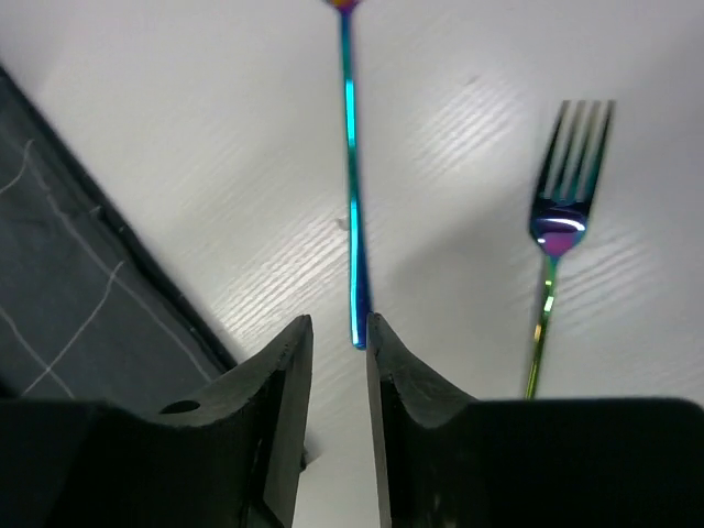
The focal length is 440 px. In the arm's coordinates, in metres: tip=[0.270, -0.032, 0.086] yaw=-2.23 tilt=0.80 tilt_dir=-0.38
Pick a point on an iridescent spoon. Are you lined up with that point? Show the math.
Iridescent spoon: pixel (360, 294)
Going straight down, the gripper lands at: (381, 291)
Offset right in the image ≈ -0.010 m
Offset up in the image ≈ -0.002 m
Image right, in the arm's axes = (cos(yaw), sin(yaw)) = (cos(-2.23), sin(-2.23)) = (-0.612, -0.790)
Image up, in the arm's axes = (-sin(yaw), cos(yaw)) = (0.790, -0.612)
Move = offset right · image right + offset up · image up = -0.010 · (-0.612, -0.790) + (-0.002) · (0.790, -0.612) = (0.005, 0.009) m
New position = tip + move = (0.270, -0.032) + (0.005, 0.009) = (0.275, -0.023) m
Length of the move = √(0.005² + 0.009²) = 0.010 m
Lined up (within 0.02 m)? 0.010 < 0.02, so yes
